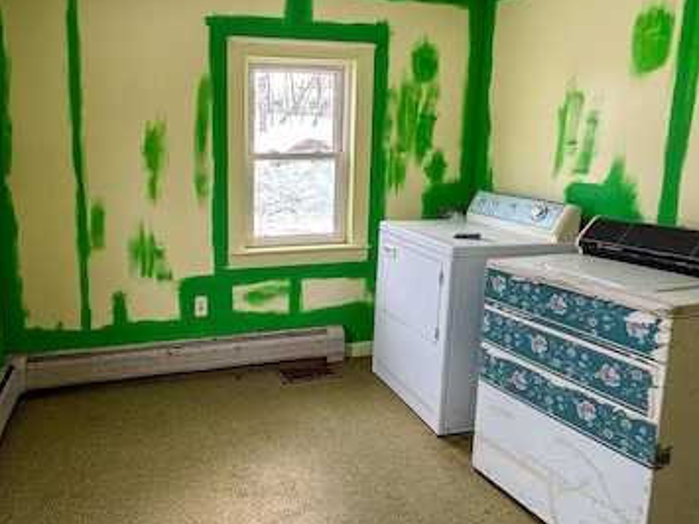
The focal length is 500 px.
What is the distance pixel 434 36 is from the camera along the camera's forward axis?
310 cm

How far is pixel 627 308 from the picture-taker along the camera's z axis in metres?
1.77

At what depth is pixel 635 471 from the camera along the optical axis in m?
1.81

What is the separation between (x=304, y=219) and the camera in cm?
315

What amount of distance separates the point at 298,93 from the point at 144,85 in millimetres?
928

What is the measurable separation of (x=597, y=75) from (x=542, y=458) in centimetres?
175

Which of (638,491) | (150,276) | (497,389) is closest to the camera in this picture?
(638,491)

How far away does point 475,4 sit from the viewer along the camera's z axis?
3.16 m

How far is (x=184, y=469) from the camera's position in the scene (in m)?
2.15

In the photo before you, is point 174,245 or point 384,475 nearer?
point 384,475

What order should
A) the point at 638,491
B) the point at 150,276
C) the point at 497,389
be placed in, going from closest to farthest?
1. the point at 638,491
2. the point at 497,389
3. the point at 150,276

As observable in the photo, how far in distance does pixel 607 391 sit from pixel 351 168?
5.85 ft

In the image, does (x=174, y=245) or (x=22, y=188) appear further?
(x=174, y=245)

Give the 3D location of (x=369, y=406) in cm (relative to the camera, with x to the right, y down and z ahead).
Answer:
(6, 76, 283)

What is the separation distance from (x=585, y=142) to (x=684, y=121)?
454 millimetres

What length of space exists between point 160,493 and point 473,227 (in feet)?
7.02

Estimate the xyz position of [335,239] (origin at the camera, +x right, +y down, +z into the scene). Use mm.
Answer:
(-129, -163, 3238)

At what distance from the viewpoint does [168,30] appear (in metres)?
2.44

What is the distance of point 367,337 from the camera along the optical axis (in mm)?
3428

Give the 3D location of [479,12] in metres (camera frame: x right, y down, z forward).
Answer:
(0.77, -1.57, 3.19)

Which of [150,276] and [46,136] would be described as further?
[150,276]

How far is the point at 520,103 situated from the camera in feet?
9.97

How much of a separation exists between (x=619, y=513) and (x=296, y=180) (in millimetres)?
2110
